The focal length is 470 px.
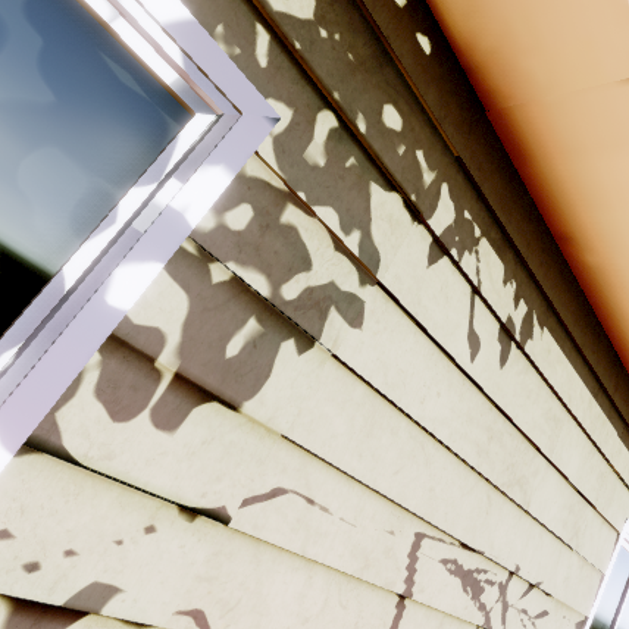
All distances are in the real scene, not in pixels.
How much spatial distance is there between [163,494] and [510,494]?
4.72 feet

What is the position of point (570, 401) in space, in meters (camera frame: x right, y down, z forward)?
(1.19, 0.41, 2.07)

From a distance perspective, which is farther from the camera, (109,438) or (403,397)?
(403,397)

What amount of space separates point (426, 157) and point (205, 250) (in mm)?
734

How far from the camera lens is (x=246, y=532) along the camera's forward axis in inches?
47.8

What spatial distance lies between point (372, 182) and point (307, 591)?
46.4 inches

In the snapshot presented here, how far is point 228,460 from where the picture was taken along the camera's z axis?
1.17 metres

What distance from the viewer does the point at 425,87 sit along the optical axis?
133 centimetres

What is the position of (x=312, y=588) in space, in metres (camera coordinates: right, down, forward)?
(0.00, 0.80, 1.38)

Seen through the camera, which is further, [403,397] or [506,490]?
[506,490]

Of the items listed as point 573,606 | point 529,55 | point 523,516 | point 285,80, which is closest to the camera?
point 285,80

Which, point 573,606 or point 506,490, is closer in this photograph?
point 506,490

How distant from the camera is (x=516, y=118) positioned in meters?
1.45

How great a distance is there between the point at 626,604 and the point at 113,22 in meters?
4.13

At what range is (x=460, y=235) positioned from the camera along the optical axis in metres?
1.51

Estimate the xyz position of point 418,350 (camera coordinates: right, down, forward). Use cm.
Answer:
(34, 12, 148)

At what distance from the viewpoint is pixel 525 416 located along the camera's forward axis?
6.13ft

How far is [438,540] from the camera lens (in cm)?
168

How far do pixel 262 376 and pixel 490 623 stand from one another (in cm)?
163

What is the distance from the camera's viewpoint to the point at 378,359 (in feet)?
4.54

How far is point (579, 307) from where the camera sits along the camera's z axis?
6.59ft

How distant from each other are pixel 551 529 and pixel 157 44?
241 centimetres

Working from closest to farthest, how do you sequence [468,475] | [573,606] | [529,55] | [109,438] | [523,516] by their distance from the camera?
[109,438], [529,55], [468,475], [523,516], [573,606]
